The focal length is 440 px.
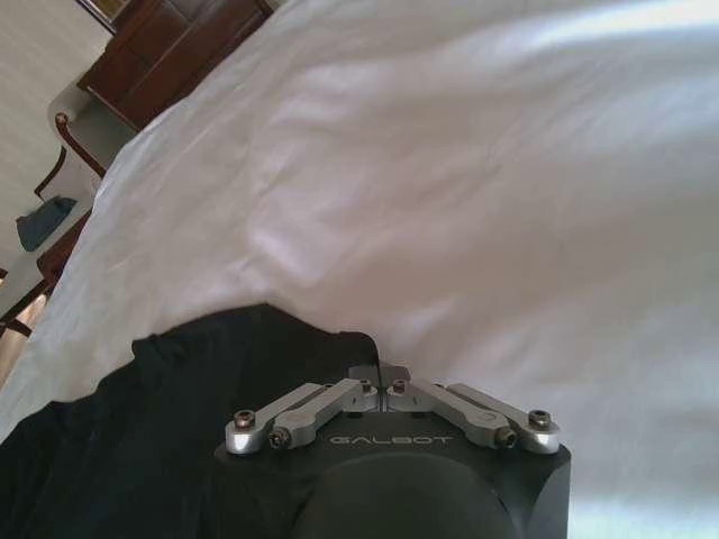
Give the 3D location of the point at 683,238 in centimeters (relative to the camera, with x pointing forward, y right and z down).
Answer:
(19.6, 14.8, -1.6)

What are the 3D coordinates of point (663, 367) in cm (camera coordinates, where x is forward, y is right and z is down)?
(17.1, 12.1, 3.7)

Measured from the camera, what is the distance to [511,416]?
0.133 metres

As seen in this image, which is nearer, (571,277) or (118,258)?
(571,277)

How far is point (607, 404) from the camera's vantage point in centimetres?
17.6

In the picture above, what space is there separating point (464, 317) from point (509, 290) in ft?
0.096

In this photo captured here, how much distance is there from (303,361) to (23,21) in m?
3.550

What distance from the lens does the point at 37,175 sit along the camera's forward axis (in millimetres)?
3368

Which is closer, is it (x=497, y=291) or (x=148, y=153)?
(x=497, y=291)

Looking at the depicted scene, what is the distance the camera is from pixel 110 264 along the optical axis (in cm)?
75.2

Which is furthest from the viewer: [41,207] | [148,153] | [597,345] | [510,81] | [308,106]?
[41,207]

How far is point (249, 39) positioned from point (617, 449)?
134.3 centimetres

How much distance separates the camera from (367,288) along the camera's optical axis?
12.90 inches

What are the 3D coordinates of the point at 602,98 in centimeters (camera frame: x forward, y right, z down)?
(27.7, 15.8, -11.2)

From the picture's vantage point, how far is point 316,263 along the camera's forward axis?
38.5cm

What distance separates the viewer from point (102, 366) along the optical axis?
21.06 inches

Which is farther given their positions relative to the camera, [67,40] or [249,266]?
[67,40]

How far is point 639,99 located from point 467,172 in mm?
112

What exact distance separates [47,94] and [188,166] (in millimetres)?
3047

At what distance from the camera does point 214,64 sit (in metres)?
2.610

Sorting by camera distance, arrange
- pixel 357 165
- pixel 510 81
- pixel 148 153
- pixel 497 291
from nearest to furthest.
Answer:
pixel 497 291 < pixel 510 81 < pixel 357 165 < pixel 148 153

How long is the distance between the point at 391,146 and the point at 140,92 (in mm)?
2797

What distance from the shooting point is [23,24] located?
273.6 cm
